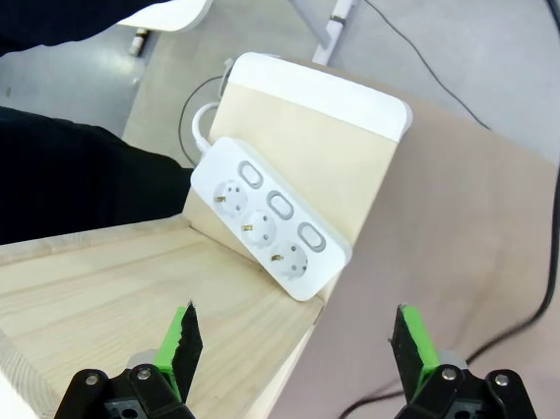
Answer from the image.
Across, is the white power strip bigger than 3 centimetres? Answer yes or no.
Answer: yes
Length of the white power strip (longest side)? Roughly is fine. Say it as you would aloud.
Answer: eighteen centimetres
